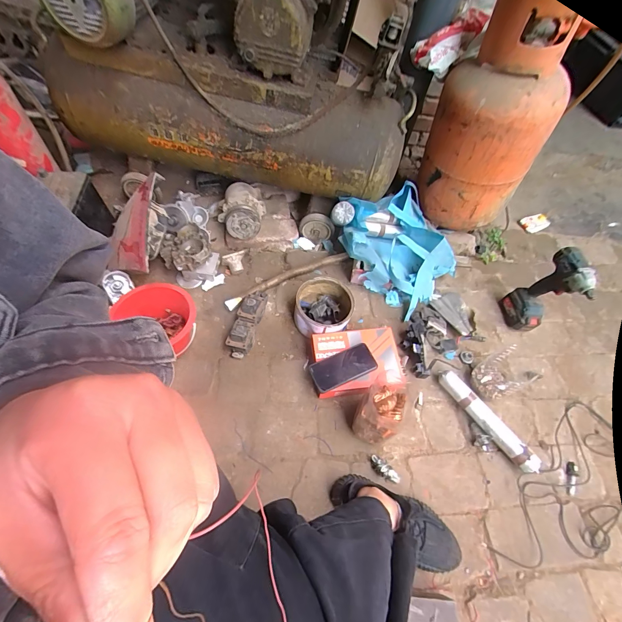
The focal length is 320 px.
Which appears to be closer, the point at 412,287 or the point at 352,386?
the point at 352,386

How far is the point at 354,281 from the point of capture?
0.973 meters

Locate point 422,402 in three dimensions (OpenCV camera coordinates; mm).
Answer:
(281, 229, 817)

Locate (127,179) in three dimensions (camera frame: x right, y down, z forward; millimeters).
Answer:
(-549, -392, 969)

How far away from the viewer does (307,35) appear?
2.143ft

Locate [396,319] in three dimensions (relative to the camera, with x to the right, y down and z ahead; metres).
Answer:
(0.249, 0.024, 0.950)

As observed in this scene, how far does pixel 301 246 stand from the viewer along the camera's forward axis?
106.4 centimetres

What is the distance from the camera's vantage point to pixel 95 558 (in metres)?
0.092

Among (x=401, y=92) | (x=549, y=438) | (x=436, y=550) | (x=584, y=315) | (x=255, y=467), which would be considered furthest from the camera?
(x=584, y=315)

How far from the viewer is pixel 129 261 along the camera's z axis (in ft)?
2.586

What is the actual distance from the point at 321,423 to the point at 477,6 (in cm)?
123.1

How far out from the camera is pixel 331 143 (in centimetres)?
83.8

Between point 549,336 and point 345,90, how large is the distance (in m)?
0.904

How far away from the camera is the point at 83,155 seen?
3.600ft

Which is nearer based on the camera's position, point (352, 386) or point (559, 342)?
point (352, 386)

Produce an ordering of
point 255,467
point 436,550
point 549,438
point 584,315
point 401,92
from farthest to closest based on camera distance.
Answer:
point 584,315 → point 401,92 → point 549,438 → point 255,467 → point 436,550

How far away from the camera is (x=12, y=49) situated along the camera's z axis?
0.970m

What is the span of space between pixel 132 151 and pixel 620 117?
2032mm

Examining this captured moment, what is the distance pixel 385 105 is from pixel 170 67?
1.723 feet

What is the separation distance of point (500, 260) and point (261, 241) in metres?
0.819

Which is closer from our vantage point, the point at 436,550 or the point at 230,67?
the point at 436,550

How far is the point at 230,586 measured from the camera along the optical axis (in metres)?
0.262

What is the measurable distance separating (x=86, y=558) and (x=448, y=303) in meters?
1.008
